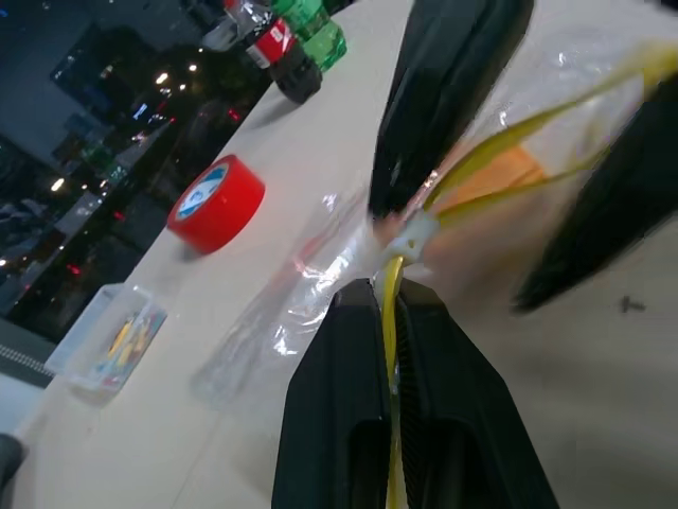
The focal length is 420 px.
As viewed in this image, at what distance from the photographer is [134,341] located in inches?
15.77

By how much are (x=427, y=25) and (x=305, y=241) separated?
25.3 cm

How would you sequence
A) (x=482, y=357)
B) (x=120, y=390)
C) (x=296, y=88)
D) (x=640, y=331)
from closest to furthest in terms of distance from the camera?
(x=482, y=357)
(x=640, y=331)
(x=120, y=390)
(x=296, y=88)

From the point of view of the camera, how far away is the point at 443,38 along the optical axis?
0.233ft

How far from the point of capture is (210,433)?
0.830ft

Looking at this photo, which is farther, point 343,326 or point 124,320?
point 124,320

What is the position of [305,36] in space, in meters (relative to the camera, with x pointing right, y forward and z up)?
(-0.043, 0.549, 0.294)

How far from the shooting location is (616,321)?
5.54 inches

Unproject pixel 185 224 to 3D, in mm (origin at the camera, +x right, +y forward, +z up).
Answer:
(-157, 429, 34)

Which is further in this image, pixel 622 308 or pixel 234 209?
pixel 234 209

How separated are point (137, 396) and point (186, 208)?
203mm

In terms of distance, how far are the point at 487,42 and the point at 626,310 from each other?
0.383ft

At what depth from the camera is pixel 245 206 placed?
433 mm

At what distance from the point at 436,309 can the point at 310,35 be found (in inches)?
22.21

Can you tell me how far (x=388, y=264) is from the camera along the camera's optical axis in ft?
0.293

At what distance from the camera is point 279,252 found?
0.342 metres

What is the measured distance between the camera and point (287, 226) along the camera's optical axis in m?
0.365

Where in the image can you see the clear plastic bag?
(318, 278)
